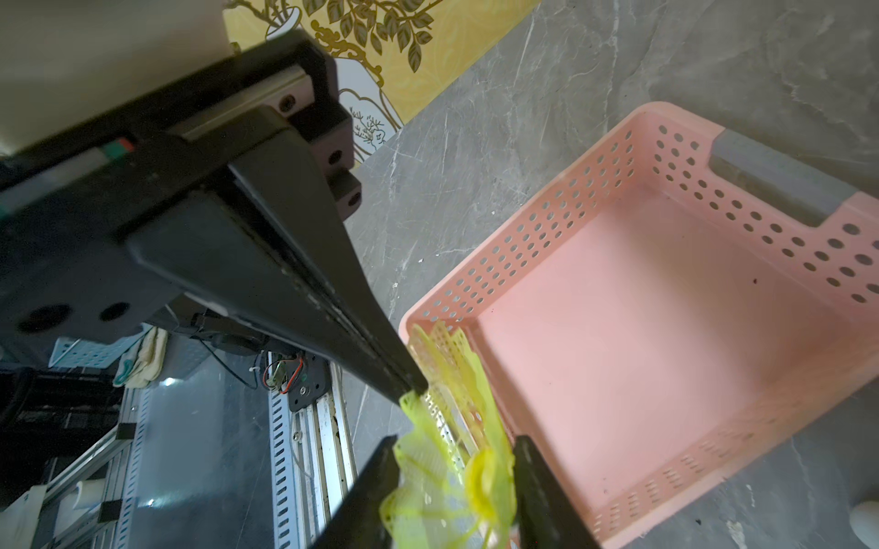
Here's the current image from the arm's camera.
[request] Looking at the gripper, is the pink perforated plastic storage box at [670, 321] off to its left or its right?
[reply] The pink perforated plastic storage box at [670, 321]? right.
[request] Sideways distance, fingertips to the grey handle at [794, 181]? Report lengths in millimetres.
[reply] 223 mm right, roughly.
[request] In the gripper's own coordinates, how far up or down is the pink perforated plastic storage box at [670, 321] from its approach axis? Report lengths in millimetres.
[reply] Move 64 mm down.
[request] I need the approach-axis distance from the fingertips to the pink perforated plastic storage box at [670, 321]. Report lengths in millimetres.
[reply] About 162 mm.
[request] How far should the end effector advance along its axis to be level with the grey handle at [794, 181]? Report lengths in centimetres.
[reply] The grey handle at [794, 181] is 14 cm ahead.
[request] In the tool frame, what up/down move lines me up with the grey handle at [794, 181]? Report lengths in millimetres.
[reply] Move 50 mm up.
